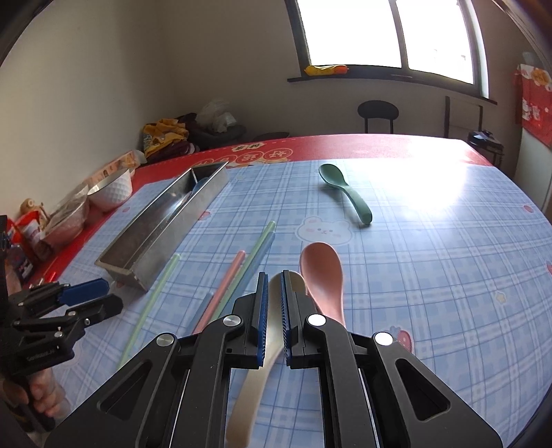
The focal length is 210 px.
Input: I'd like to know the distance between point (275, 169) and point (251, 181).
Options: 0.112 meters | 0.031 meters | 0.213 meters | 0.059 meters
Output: 0.059 meters
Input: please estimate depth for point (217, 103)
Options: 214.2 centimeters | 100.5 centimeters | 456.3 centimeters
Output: 100.5 centimeters
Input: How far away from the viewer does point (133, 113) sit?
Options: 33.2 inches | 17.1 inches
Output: 33.2 inches
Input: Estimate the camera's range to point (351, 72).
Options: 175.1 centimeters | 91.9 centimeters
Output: 91.9 centimeters
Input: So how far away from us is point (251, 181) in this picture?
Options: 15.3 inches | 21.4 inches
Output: 15.3 inches
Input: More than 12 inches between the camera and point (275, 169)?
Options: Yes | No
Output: Yes
